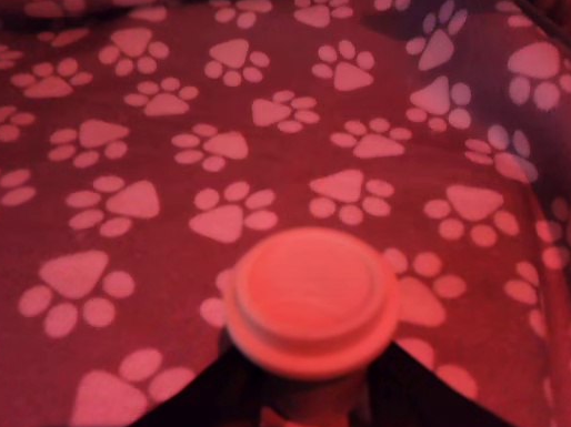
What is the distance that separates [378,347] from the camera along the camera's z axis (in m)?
0.10

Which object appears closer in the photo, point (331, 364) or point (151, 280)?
point (331, 364)

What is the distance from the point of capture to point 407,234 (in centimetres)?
17.7

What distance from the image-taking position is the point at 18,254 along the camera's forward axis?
0.538 ft

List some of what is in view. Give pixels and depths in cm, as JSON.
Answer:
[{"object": "pale cream coffee capsule", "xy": [313, 292], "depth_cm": 9.8}]

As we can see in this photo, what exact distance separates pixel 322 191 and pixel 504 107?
8.7cm

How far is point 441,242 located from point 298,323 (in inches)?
3.82

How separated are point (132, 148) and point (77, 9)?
0.11 meters

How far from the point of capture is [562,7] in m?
0.75

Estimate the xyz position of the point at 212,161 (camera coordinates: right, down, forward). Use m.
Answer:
(-0.029, -0.021, 0.204)

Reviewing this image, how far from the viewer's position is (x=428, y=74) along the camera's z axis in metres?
0.24

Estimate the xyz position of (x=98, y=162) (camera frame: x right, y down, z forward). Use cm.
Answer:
(-7.4, -2.0, 20.0)

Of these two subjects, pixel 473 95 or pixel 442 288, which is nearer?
pixel 442 288

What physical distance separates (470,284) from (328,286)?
80 millimetres

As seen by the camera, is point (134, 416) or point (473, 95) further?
point (473, 95)

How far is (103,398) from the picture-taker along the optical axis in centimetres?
12.9

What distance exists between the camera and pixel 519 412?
5.12 inches

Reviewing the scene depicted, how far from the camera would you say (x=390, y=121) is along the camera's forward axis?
0.755 feet
